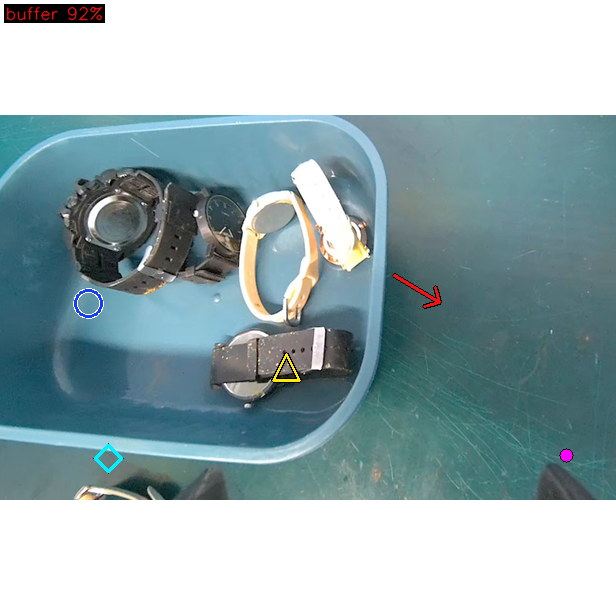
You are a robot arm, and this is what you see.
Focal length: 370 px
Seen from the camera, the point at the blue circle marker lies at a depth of 0.292 m.
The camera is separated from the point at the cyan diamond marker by 0.258 m.
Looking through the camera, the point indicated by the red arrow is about 0.217 m away.
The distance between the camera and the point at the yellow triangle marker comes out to 0.213 m.
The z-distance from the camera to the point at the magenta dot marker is 0.175 m.
